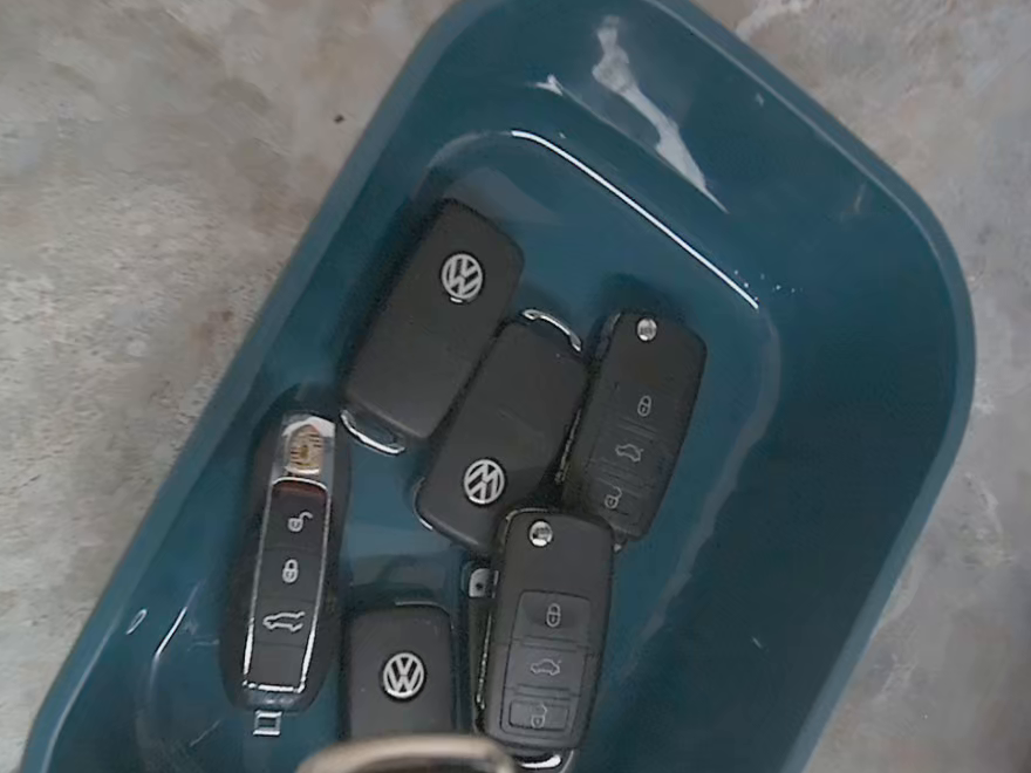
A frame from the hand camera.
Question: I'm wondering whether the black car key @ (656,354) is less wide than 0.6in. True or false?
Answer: false

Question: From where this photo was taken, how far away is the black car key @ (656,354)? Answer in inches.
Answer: about 8.8in

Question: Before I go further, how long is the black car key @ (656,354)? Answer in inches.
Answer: about 2.2in

